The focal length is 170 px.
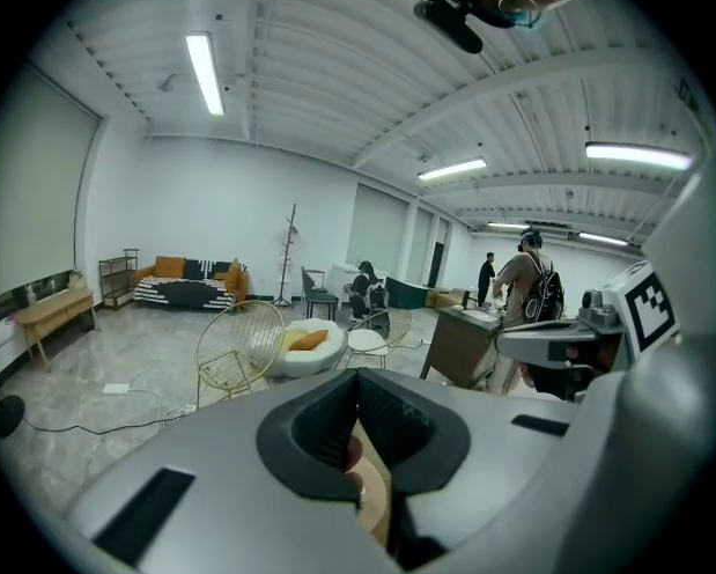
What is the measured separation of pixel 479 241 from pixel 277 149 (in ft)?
19.794

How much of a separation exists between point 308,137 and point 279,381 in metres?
3.429

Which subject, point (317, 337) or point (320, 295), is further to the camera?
point (320, 295)

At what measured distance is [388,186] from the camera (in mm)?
3657

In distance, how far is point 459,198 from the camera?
383.0 cm

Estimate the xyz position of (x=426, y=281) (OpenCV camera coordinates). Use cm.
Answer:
(198.0, -15.0, 489.5)

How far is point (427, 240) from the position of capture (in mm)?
4750

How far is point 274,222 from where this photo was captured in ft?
8.950

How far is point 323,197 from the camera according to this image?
9.922 feet

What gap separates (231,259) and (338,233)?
199.7 centimetres

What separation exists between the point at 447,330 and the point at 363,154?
295.9 centimetres

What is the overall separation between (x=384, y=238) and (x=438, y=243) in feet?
6.671

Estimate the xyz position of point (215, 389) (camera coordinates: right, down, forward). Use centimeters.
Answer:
(-105.2, 76.8, 97.2)

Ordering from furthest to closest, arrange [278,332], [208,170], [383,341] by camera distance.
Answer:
[208,170] > [278,332] > [383,341]

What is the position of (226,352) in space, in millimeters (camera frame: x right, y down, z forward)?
(-1256, 630, 1378)

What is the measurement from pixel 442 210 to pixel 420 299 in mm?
2638

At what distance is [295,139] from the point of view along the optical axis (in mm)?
2362

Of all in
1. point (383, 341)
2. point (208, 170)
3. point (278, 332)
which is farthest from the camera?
point (208, 170)

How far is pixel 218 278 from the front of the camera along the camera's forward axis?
7.644 ft

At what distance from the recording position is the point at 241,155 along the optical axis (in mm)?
2145

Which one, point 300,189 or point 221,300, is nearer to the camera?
point 221,300

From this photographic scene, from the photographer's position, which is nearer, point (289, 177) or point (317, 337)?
point (317, 337)

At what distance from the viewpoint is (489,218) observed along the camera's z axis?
12.935 feet
